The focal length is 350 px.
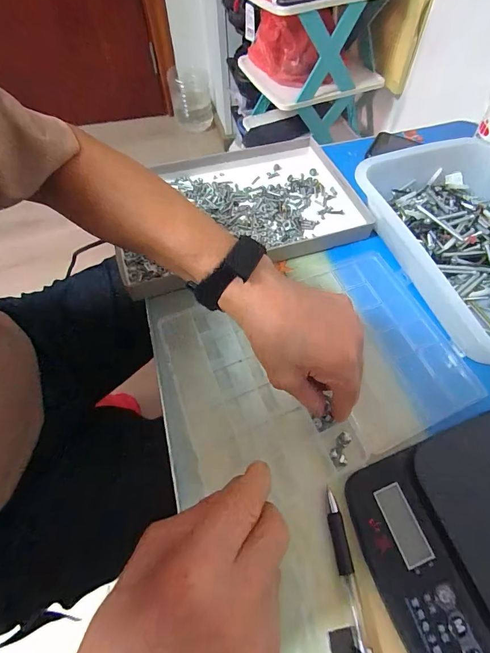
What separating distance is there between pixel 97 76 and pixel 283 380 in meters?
1.521

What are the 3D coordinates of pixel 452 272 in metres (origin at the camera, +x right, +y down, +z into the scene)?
(0.237, -0.065, 0.361)

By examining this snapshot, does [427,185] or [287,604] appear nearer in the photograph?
[287,604]

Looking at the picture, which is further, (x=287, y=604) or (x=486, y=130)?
(x=486, y=130)

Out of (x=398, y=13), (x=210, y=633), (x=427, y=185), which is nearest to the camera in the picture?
(x=210, y=633)

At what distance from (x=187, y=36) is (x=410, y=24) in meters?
0.923

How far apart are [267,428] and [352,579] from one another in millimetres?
116

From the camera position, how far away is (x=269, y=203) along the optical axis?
16.97 inches

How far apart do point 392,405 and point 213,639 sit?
0.228 m

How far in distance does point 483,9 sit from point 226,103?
35.63 inches

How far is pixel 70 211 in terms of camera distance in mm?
298

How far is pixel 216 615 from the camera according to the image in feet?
0.540

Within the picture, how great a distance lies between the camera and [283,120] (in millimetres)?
812

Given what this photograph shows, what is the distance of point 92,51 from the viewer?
1170 mm

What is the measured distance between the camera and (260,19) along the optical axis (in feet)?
1.951

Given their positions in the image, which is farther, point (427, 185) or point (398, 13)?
point (398, 13)

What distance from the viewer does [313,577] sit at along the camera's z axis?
0.891 feet

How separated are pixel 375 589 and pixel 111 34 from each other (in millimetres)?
1572

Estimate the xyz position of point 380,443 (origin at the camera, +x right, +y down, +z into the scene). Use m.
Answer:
(0.122, 0.095, 0.307)

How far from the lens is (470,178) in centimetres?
40.4

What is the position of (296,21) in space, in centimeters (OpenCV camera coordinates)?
(9.9, -56.1, 54.8)

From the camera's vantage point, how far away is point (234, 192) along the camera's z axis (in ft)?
1.460

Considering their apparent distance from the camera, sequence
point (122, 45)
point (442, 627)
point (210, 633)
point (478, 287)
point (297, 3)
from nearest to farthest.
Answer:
point (210, 633) < point (442, 627) < point (478, 287) < point (297, 3) < point (122, 45)
